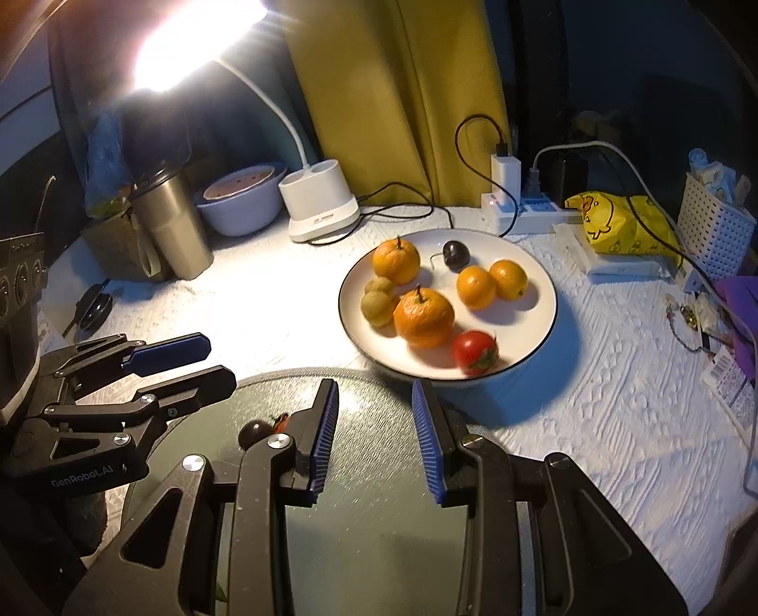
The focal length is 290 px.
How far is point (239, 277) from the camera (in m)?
0.34
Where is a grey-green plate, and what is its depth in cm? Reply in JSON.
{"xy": [379, 545], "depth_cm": 12.3}
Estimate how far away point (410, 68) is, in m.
0.26
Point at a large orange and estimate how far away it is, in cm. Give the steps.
Position in the image: (423, 317)
Opposite edges: (393, 318), (455, 318)
Size in pixels = 455 - 393 = 62 px
Physical size: about 4.3 cm
Distance from the camera = focal length * physical size / size in pixels = 290 * 4.3 / 62 = 20.1 cm
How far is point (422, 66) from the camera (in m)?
0.25
